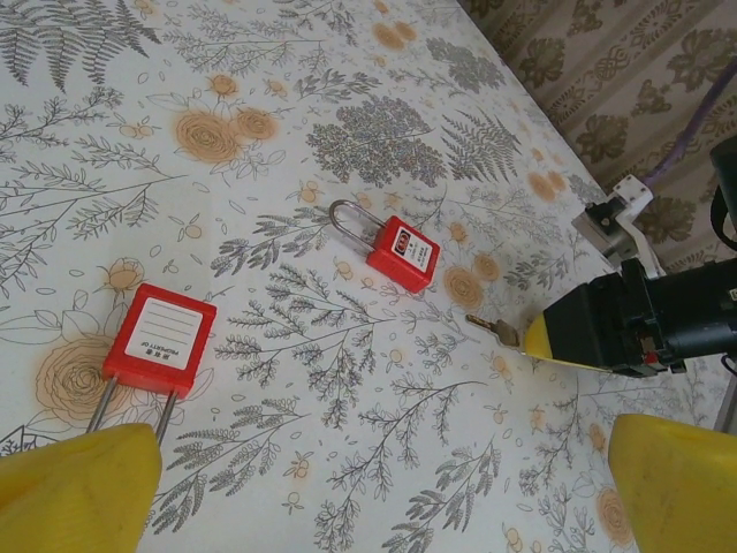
How far away from the viewer does the spot at (261, 141) sit? No need to be exact. Tell me briefly.
Roughly 0.33m.
Is the distance from the camera to the spot at (282, 188) smaller than the distance from the camera to the spot at (54, 324)? Answer yes or no.
no
Distance of the spot at (556, 263) from the lens? No need to be exact. Tell me briefly.
0.45m.
